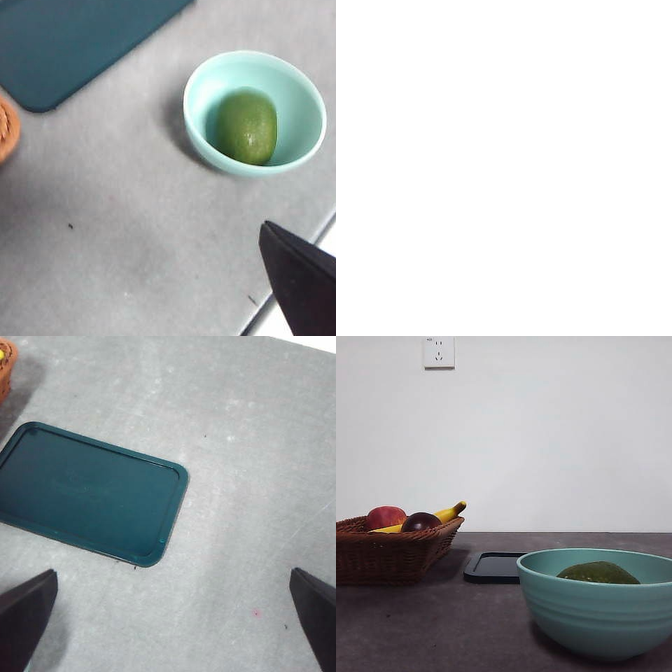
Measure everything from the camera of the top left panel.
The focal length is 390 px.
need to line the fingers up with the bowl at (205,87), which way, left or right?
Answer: right
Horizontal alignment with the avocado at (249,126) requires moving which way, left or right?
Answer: right
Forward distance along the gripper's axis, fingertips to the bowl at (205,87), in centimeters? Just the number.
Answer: 29.3
